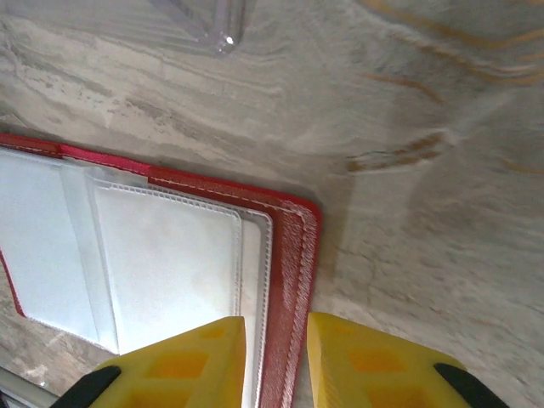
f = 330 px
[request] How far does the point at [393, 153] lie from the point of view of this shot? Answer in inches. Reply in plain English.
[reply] Along the camera's viewing axis, the point at [393, 153] is 3.2 inches out.
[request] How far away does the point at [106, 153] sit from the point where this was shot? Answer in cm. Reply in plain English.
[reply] Measured from the camera, the point at [106, 153] is 11.7 centimeters away.
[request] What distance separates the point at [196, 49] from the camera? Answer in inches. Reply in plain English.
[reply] The camera sees the point at [196, 49] at a depth of 3.5 inches.
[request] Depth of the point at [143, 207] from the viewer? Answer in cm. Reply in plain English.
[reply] From where the picture was taken, the point at [143, 207] is about 11.1 centimeters away.
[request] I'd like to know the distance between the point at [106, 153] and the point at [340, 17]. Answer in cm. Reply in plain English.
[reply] From the point at [106, 153] to the point at [340, 17] it is 8.9 centimeters.
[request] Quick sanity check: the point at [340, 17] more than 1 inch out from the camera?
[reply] Yep
